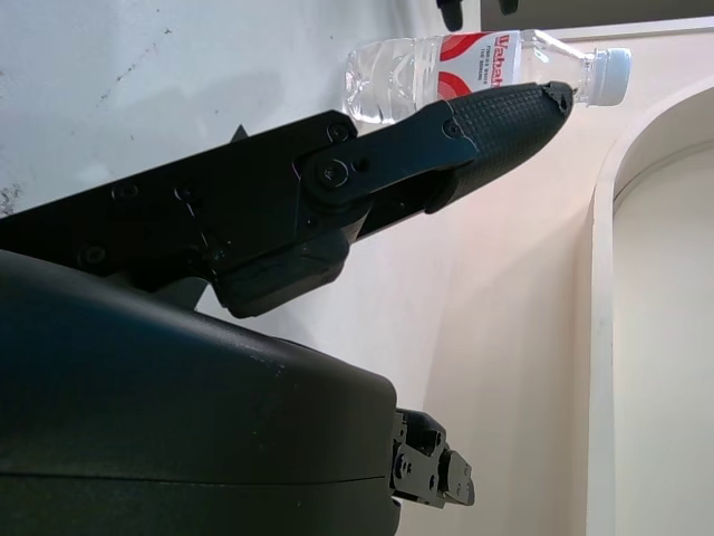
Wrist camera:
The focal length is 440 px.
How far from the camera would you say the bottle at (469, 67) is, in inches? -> 10.7 inches
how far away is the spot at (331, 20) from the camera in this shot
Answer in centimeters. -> 27.2 centimeters
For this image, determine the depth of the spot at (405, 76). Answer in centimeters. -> 28.3 centimeters
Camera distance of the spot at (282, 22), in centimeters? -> 22.7 centimeters
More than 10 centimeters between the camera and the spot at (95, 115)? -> yep
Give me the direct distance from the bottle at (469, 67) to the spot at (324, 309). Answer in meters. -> 0.180 meters
